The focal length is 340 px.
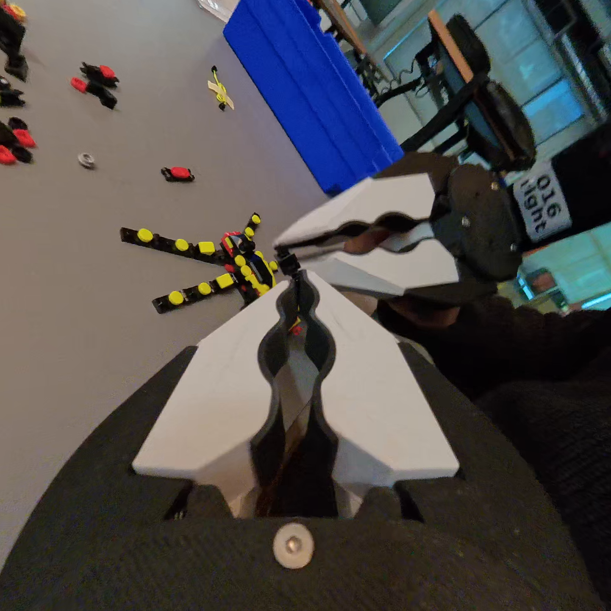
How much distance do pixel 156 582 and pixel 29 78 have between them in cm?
26.6

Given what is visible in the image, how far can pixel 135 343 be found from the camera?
6.69 inches

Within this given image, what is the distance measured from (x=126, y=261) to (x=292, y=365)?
134 mm

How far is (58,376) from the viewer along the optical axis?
0.449 ft

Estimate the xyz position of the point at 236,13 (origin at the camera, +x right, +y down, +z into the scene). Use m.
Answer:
(-0.095, -0.393, 0.471)

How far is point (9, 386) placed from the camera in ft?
0.404

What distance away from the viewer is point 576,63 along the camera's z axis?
4529 millimetres

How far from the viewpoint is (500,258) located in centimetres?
20.7

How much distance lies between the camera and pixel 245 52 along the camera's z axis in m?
0.484

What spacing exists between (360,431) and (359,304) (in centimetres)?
34.2

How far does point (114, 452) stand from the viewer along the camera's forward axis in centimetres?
6.6

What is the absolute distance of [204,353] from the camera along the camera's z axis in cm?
9.1

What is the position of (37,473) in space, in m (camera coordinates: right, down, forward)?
(-0.096, 0.060, 0.118)

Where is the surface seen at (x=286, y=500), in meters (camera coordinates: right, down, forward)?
(-0.012, 0.113, 0.194)

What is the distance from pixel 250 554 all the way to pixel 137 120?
29.3 centimetres

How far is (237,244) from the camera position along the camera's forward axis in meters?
0.242

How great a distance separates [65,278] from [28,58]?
150 mm
